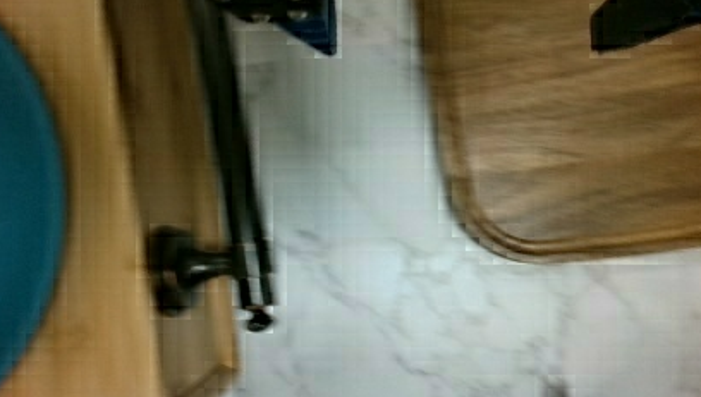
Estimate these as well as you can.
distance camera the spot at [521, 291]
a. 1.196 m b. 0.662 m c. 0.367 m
c
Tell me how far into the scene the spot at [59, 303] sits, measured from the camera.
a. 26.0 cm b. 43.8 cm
a
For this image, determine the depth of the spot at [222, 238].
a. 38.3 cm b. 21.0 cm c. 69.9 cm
a
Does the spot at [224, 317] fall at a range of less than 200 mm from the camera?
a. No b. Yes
a
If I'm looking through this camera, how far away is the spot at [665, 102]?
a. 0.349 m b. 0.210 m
a
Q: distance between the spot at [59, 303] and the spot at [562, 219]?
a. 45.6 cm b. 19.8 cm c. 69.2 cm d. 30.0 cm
d
